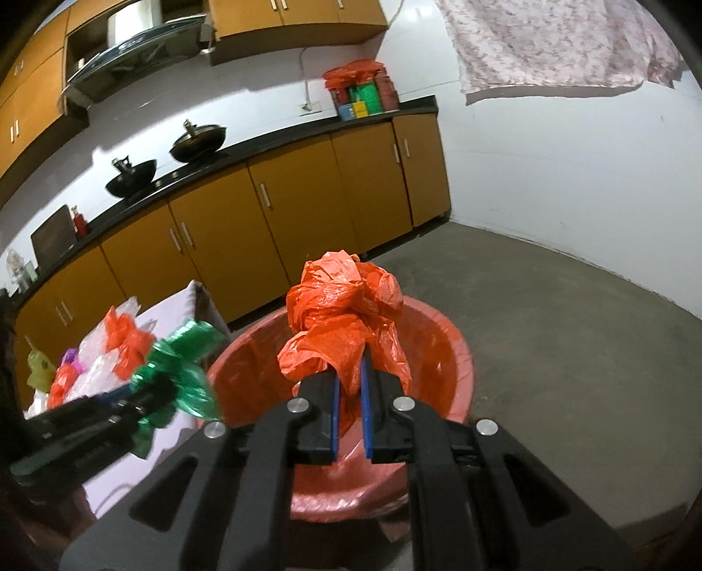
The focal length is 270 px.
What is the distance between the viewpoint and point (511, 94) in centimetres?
87.4

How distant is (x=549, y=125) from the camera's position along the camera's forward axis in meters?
0.811

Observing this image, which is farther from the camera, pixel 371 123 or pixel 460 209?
pixel 460 209

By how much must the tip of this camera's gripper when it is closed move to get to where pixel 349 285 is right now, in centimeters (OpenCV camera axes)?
(-0.1, -3.7, 0.6)

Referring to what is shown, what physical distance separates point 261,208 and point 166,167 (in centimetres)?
80.8

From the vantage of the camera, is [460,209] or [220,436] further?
[460,209]

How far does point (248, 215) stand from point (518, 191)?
136.1 cm

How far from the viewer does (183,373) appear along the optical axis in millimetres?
153

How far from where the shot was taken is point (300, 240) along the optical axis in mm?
1258

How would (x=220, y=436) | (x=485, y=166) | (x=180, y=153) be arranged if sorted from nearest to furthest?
(x=220, y=436) → (x=180, y=153) → (x=485, y=166)

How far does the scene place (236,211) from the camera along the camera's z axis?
1.059 metres

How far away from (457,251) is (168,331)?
1.358m

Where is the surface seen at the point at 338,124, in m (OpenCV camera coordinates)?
(-0.053, -0.775, 1.120)

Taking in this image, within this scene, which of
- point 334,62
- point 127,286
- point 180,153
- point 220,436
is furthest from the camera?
point 334,62

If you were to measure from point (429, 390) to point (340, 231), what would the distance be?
3.776ft

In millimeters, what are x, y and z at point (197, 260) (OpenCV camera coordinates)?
(-665, -115, 1040)

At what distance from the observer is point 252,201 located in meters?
1.080

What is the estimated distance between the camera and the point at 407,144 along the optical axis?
133.7cm

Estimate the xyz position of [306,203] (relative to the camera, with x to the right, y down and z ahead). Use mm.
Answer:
(-199, -389, 1207)

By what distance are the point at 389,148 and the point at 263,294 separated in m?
0.999

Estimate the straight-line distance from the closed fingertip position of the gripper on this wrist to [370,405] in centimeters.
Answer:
5.0

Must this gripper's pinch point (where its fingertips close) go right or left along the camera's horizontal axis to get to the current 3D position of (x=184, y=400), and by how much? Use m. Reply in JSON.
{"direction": "left", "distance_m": 0.119}

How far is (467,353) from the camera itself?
8.60 inches

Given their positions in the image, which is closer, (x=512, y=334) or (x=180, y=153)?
(x=512, y=334)

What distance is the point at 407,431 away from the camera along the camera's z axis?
71mm

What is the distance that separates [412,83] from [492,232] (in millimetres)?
1102

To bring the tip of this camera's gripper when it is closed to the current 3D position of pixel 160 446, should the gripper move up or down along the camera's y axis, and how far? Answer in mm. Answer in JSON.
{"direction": "down", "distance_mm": 122}
